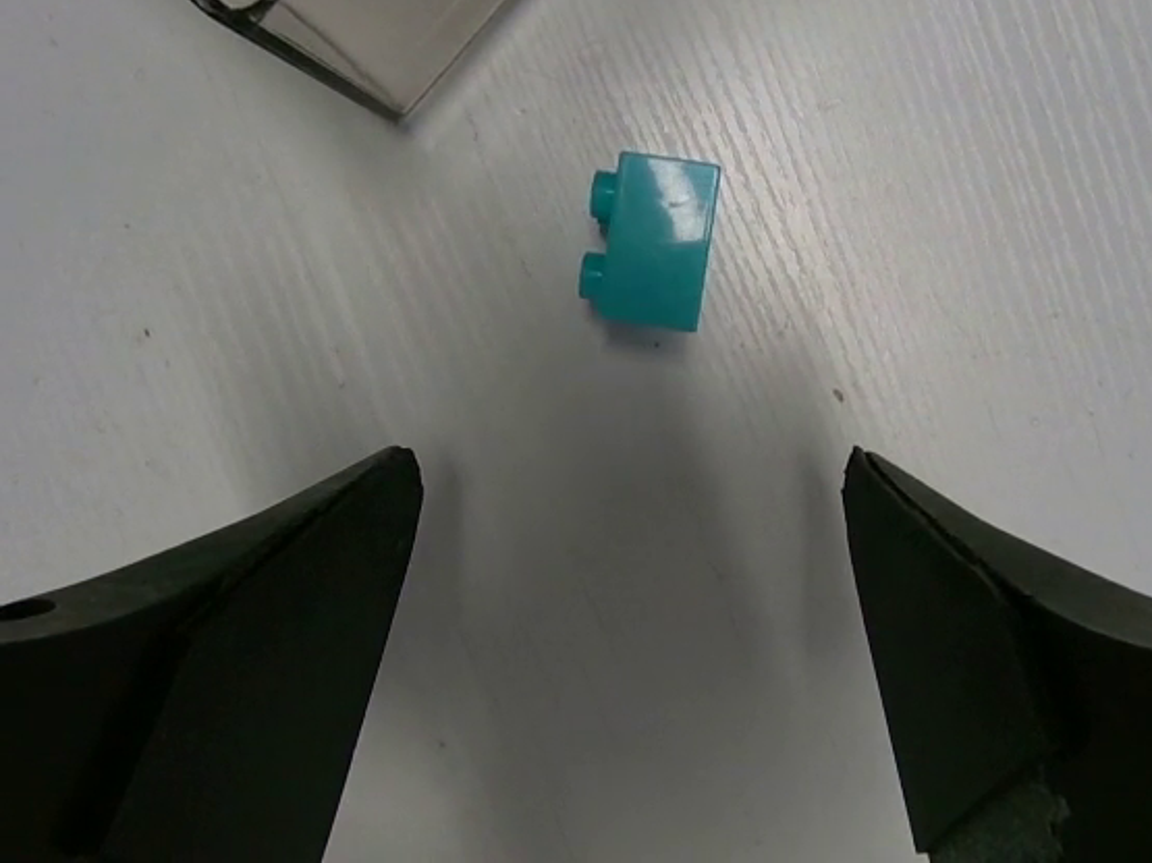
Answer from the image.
The real width of the small cyan brick is roughly 2 cm.
In camera coordinates, the small cyan brick has a depth of 15 cm.
The maximum extent of the small cyan brick is roughly 3 cm.
